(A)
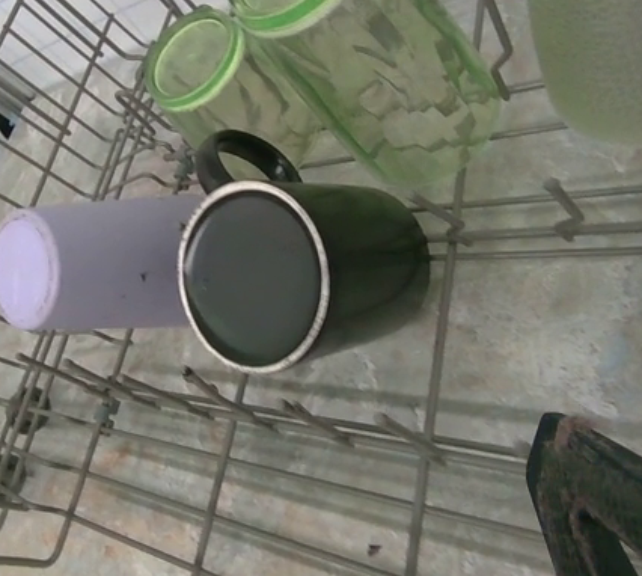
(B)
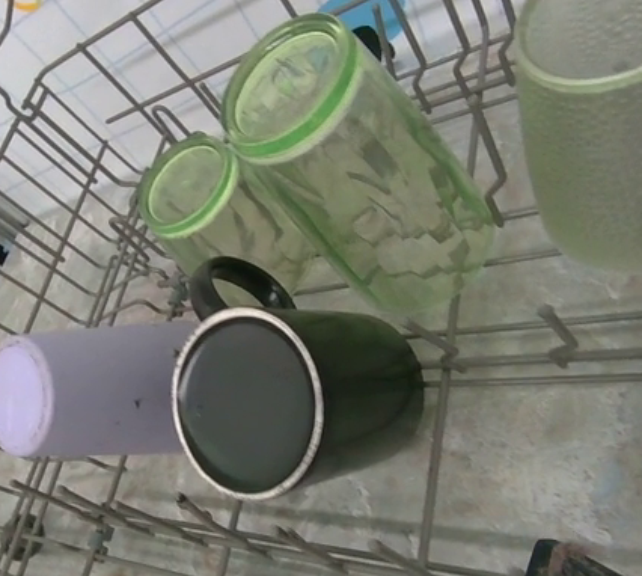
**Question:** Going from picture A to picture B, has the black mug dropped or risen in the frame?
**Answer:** dropped

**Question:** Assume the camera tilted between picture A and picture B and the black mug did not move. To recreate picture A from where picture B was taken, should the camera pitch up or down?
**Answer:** down

